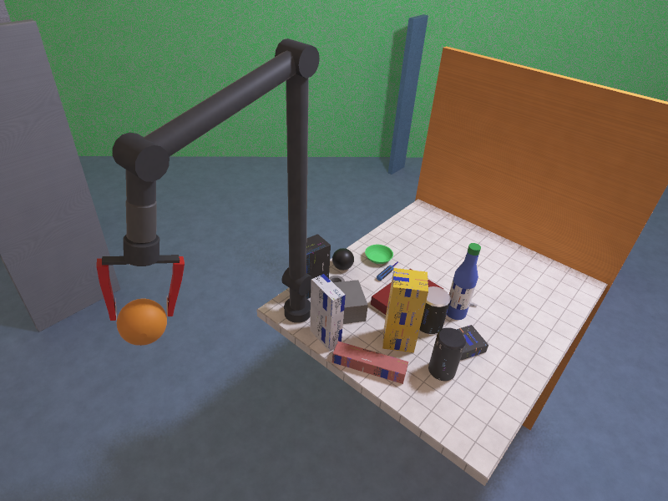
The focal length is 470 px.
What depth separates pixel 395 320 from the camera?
112.1cm

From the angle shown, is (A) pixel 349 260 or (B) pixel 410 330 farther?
(A) pixel 349 260

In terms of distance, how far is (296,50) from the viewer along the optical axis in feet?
2.706

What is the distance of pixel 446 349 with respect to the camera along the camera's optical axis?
1051 mm

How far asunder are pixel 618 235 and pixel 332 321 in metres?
0.880

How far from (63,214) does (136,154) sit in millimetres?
1645

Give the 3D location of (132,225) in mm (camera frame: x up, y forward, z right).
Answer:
(38, 725, -312)

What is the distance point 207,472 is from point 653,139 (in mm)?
1764

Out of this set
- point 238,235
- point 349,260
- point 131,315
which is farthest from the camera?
point 238,235

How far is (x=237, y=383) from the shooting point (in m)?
2.029

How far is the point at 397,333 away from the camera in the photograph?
1.148 m

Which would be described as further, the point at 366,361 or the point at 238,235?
the point at 238,235

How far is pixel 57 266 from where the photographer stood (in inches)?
83.46

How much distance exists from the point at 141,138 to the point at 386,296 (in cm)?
79.9

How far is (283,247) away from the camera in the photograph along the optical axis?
279.6cm

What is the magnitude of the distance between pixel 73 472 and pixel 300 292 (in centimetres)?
122.8

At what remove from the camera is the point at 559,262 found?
59.20 inches

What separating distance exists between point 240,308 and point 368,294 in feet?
3.933

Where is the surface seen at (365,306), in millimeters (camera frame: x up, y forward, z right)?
(-145, 1223, 82)

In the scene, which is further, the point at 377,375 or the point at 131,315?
the point at 377,375

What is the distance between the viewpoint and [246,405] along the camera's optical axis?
1948 millimetres

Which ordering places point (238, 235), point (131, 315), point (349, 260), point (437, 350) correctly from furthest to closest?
point (238, 235) > point (349, 260) > point (437, 350) > point (131, 315)

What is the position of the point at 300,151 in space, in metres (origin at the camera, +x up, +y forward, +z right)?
(0.201, 0.951, -0.069)
